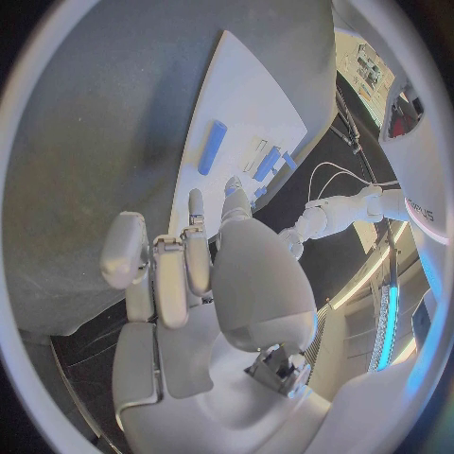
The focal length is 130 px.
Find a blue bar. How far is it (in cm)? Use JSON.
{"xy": [218, 131], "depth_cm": 10.5}
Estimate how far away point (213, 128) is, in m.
0.105
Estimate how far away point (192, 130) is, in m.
0.101
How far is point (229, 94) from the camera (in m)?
0.092
